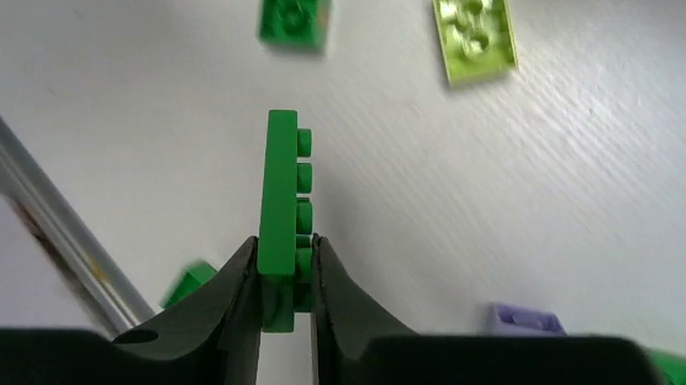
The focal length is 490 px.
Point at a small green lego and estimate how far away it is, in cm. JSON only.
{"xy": [471, 9], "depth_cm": 22.5}
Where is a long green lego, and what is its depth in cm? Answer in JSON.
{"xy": [288, 215], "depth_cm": 13.1}
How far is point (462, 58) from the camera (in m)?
0.230
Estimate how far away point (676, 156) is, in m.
0.222
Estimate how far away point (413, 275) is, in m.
0.264
